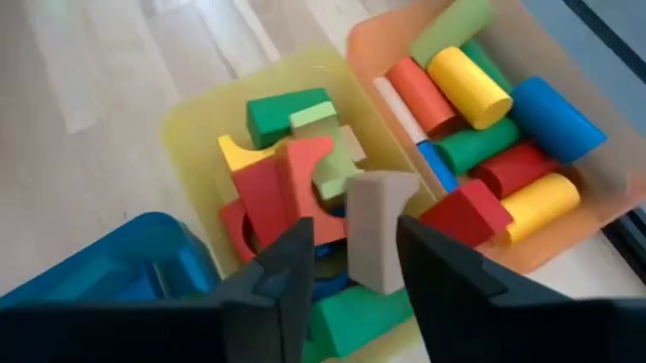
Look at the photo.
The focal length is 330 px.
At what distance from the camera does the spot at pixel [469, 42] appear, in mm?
About 258 millimeters
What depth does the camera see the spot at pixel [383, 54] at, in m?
About 0.254 meters
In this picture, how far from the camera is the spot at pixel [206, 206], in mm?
About 211 millimeters
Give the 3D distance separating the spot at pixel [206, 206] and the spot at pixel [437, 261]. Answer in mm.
About 168 millimeters
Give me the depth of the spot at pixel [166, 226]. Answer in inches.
About 7.7 inches
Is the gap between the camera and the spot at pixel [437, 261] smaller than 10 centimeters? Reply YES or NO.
YES
